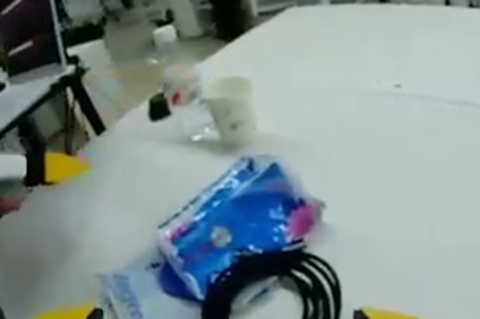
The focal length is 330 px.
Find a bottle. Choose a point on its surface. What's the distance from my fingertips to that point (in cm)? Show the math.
Where the fingertips would meet: at (247, 290), depth ≈ 12.8 cm
Bottle: at (180, 76), depth ≈ 46.3 cm
Ahead = object depth - fingertip depth = 46.3 - 12.8 = 33.5 cm
Right of the fingertips ≈ -6.7 cm
Down from the fingertips ≈ -16.6 cm
Total distance = √(ahead² + right² + down²) = √(33.5² + (-6.7)² + (-16.6)²) = 38.0 cm
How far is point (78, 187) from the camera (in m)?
0.520
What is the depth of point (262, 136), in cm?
47.6
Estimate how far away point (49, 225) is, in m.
0.455
